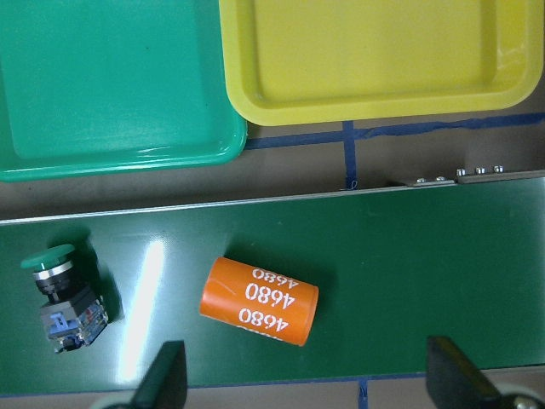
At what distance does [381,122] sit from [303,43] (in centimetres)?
10.0

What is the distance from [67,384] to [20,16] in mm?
336

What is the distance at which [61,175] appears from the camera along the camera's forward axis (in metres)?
0.360

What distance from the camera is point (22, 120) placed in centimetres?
37.9

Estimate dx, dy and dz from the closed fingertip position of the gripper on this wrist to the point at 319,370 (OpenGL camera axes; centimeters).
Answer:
(2.5, -7.7, -16.3)

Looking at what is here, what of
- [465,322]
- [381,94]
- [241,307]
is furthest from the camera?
[381,94]

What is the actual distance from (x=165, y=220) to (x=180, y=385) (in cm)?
19.2

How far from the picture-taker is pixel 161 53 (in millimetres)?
364

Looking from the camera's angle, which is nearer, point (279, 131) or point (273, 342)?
point (273, 342)

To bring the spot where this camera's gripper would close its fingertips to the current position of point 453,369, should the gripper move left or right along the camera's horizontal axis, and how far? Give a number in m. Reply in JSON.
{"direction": "right", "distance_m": 0.044}

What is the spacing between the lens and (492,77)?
34.8cm

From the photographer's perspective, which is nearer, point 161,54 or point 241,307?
point 241,307

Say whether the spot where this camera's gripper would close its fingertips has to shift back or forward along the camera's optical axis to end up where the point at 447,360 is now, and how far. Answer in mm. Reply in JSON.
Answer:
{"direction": "back", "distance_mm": 33}

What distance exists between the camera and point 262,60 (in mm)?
360

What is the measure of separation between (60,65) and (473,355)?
0.441m

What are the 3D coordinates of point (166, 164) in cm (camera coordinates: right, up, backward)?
(-9.6, 3.6, -35.4)

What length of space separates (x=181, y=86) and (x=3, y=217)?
22.3 cm

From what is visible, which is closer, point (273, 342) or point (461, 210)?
point (461, 210)

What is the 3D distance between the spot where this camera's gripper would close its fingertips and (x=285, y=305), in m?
0.126

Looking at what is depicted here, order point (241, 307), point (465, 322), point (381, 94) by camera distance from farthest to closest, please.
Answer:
1. point (381, 94)
2. point (465, 322)
3. point (241, 307)

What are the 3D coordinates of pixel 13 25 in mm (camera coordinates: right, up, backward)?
(-244, 168, -368)

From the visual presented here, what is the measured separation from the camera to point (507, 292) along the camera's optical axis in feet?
1.006

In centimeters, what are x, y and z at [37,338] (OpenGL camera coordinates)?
(-20.0, -11.4, -33.4)

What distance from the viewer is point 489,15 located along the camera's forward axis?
34.4 cm

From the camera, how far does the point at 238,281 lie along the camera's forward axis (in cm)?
29.1

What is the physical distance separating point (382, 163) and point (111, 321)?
27.5cm

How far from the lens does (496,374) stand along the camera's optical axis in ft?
1.276
